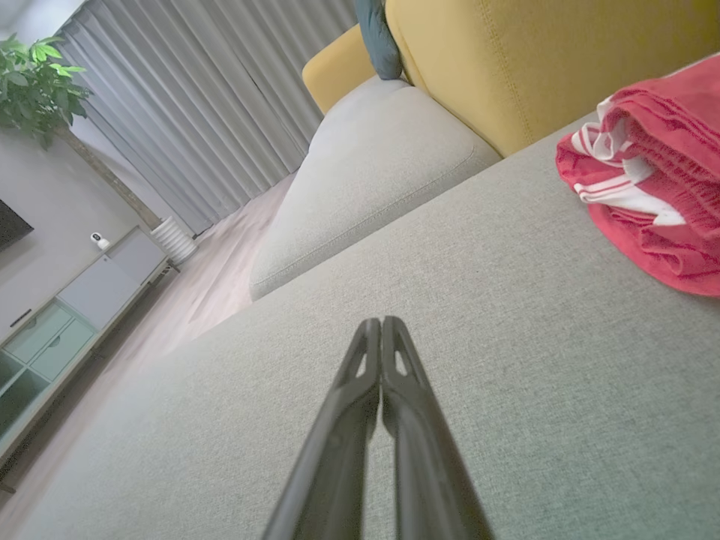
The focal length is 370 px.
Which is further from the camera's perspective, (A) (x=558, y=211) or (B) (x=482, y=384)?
(A) (x=558, y=211)

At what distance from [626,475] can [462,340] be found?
0.384 ft

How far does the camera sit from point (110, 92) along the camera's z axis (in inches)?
140.94

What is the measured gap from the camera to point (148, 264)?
298.8 centimetres

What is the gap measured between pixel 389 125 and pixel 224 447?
3.056 ft

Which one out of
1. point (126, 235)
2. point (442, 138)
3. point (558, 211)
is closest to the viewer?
point (558, 211)

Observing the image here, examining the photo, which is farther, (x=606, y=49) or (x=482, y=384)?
(x=606, y=49)

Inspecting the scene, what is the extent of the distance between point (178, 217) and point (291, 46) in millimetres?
2120

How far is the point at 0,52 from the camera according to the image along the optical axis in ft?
8.865

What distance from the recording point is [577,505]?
5.82 inches

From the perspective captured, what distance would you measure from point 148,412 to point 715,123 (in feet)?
1.873

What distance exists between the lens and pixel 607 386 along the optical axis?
0.174 metres

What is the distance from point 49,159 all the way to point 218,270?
185.1 centimetres

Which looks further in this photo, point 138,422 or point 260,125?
point 260,125

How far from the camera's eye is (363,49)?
2539 mm

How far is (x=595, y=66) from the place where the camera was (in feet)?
1.609

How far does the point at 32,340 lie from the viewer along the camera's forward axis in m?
2.010

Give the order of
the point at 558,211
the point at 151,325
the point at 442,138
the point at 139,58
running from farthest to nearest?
the point at 139,58, the point at 151,325, the point at 442,138, the point at 558,211

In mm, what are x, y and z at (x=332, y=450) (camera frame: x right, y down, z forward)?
(-5, 32, 64)

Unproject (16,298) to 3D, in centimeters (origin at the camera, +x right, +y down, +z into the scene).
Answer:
(-217.1, 17.7, 235.8)

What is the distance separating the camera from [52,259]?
269.3 cm

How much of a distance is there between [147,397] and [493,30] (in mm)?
679

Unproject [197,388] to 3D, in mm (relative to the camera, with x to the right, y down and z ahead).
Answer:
(-187, 136, 424)
